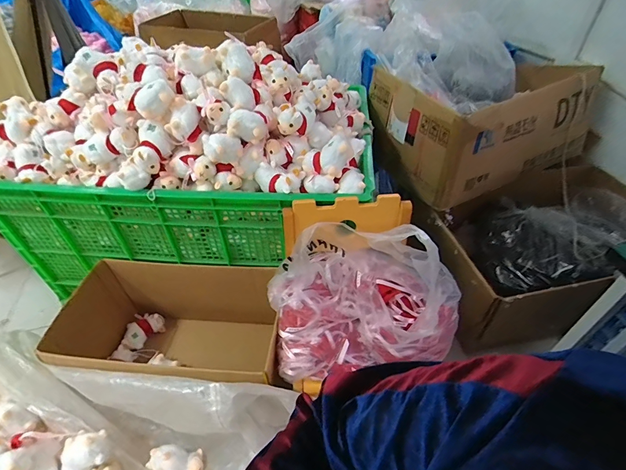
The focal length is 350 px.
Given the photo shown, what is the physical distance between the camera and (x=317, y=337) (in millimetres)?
767

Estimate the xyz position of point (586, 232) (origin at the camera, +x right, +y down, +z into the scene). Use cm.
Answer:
(79.8, -0.6, 101.9)

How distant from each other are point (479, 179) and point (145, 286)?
41.11 inches

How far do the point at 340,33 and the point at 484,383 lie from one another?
169.9cm

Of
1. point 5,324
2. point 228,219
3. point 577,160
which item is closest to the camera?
point 228,219

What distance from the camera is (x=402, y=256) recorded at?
744mm

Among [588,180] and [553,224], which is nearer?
[553,224]

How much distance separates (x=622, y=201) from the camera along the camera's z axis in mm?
1111

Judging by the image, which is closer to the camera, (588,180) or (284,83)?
(284,83)

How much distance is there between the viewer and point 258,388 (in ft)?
2.318

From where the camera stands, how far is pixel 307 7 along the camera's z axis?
184.5 cm

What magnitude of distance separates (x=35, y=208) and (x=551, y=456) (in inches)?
42.57

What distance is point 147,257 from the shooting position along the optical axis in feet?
3.165

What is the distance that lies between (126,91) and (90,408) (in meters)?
0.709

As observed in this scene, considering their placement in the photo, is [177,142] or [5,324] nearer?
[177,142]

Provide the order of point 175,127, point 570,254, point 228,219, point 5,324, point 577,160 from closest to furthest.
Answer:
point 175,127, point 228,219, point 570,254, point 5,324, point 577,160

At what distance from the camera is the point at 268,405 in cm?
72.3

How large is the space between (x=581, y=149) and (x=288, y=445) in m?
1.409

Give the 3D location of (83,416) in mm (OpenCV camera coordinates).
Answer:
(-501, 396, 764)

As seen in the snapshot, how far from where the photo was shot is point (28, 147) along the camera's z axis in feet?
2.760

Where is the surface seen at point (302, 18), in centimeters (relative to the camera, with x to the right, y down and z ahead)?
(-7.0, -141.1, 228.3)

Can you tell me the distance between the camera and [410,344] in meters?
0.700

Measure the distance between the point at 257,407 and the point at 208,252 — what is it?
40.9 centimetres
